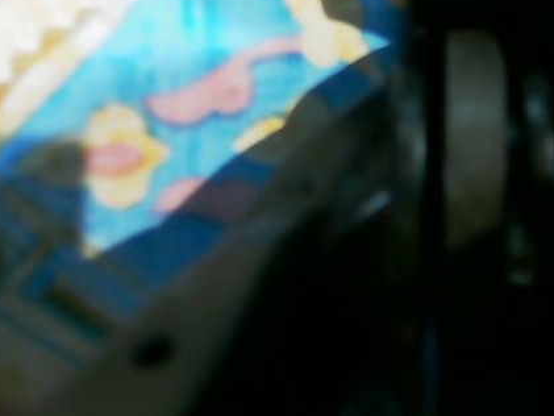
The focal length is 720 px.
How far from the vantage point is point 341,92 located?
0.112m

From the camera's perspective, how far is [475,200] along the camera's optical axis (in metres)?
0.093

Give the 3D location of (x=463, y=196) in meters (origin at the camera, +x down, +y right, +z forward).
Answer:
(-0.001, 0.025, 0.093)

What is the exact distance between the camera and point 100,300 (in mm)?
106

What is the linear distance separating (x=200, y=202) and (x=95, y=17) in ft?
0.093

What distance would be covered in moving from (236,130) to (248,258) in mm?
32

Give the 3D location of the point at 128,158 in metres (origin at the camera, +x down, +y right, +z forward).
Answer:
(-0.007, -0.019, 0.104)

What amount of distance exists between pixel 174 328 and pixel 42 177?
0.036 metres

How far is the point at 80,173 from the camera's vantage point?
10.2cm

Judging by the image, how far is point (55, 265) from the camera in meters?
0.103

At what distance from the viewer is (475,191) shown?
0.305 feet

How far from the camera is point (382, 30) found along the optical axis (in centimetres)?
11.2

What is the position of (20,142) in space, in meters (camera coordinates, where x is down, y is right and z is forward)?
(-0.009, -0.031, 0.100)

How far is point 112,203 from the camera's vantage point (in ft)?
0.342

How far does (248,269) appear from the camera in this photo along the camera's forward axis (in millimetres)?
79
